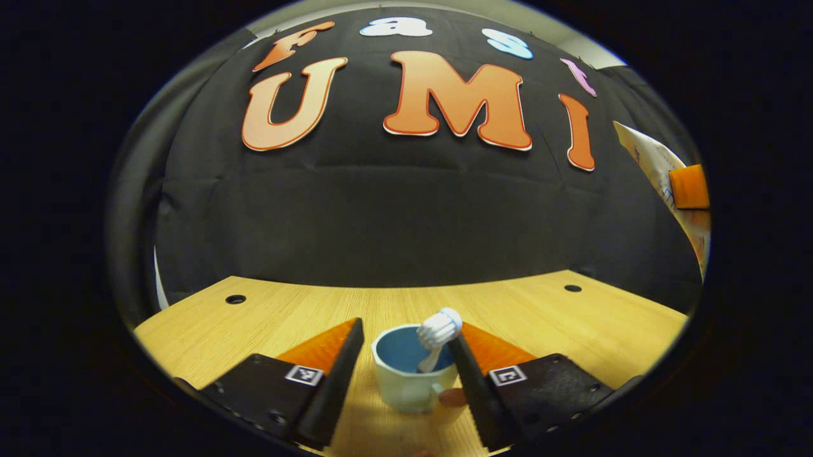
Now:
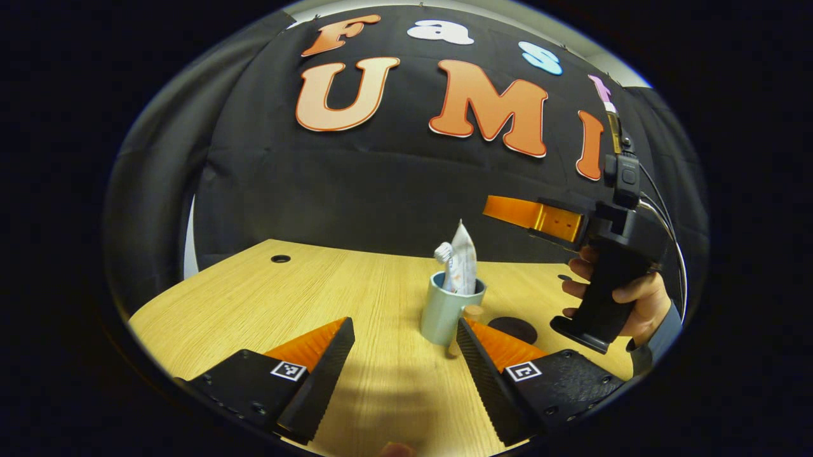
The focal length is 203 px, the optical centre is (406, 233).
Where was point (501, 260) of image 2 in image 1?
[494, 279]
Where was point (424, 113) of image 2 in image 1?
[378, 113]
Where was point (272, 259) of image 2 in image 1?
[227, 300]
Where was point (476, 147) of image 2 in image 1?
[445, 146]
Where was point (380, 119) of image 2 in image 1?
[326, 127]
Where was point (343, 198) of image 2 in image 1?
[295, 226]
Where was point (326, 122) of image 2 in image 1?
[270, 139]
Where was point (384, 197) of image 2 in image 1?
[340, 219]
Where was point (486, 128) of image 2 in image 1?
[454, 121]
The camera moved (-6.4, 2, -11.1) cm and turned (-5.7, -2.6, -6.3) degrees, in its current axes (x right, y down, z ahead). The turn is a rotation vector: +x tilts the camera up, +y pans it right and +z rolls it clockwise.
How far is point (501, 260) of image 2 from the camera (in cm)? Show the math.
In image 1: (494, 279)
Lens distortion: too large to triangulate
Depth by eye ≈ 66.8 cm
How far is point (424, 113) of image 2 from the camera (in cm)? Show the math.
In image 1: (378, 113)
Lens distortion: too large to triangulate
Depth by eye ≈ 47.2 cm
